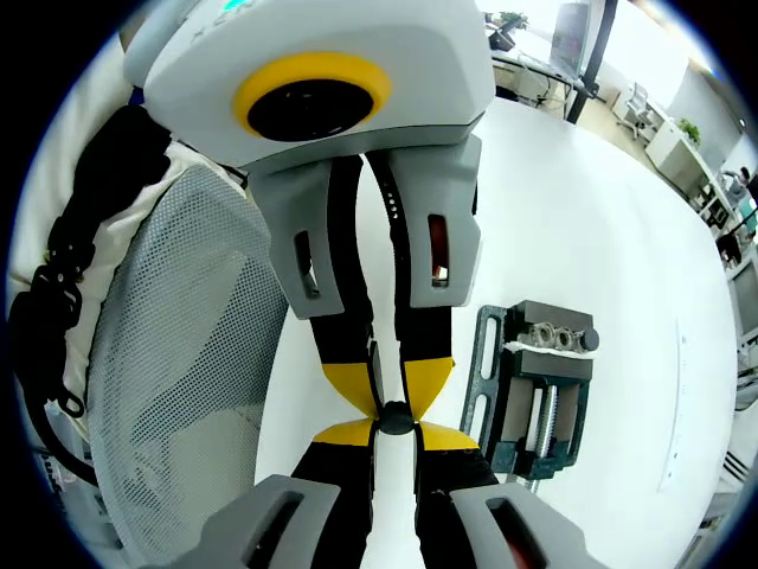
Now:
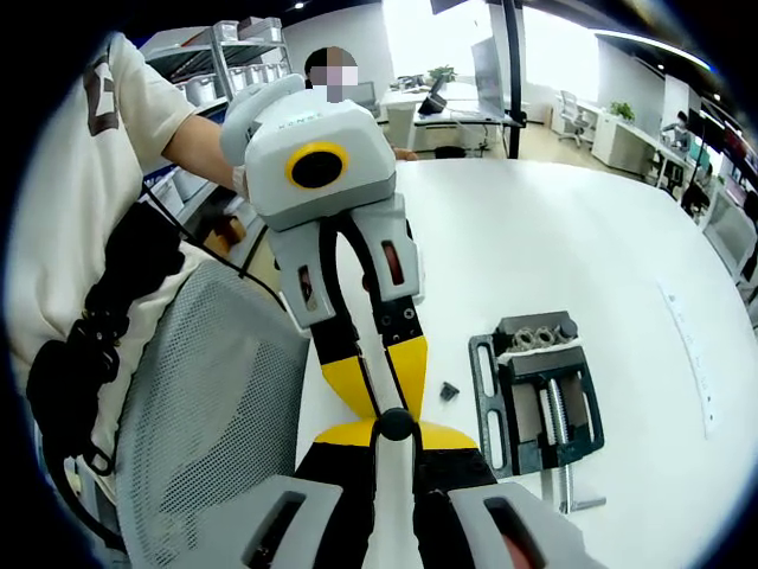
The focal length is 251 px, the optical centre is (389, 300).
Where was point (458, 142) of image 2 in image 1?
[512, 86]
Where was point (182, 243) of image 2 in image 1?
[171, 145]
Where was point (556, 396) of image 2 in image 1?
[551, 404]
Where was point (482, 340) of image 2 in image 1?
[495, 313]
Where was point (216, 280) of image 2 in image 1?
[201, 189]
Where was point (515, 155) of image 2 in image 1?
[574, 121]
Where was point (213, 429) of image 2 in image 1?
[184, 357]
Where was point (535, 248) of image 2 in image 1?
[576, 226]
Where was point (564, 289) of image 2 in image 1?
[592, 284]
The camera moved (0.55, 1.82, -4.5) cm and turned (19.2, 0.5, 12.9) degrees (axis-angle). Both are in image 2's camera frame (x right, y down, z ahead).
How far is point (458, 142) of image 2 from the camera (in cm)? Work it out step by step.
Match in image 1: (512, 86)
Lens distortion: too large to triangulate
Depth by eye ≈ 222.9 cm
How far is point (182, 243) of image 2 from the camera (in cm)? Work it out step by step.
Match in image 1: (171, 145)
Lens distortion: too large to triangulate
Depth by eye ≈ 21.0 cm
